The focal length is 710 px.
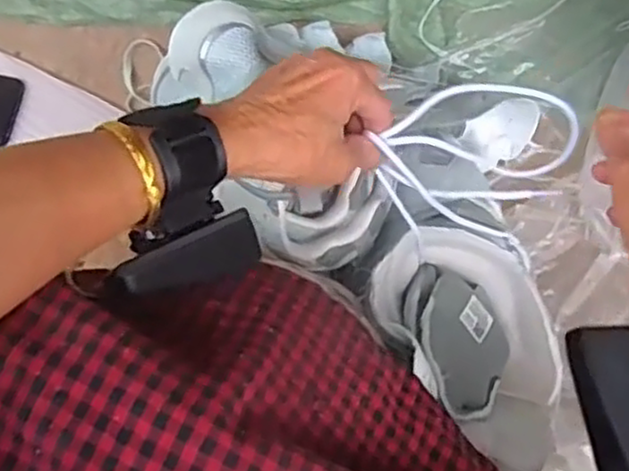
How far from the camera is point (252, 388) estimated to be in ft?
1.06

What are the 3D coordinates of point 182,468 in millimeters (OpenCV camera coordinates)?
(-47, 84, 290)

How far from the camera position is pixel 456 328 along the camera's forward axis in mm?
516

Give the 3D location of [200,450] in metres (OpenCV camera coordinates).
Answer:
(-0.041, 0.078, 0.292)

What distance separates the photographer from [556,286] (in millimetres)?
687

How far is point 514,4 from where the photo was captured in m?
0.71

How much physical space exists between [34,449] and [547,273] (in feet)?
1.67

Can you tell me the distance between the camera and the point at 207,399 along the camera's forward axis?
0.30m

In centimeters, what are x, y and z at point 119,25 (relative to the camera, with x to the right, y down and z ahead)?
(-20.6, -22.7, 75.6)

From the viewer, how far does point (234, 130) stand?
362 millimetres

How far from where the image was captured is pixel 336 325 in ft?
1.30

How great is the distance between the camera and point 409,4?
0.72 meters

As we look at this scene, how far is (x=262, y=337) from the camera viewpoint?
352 millimetres
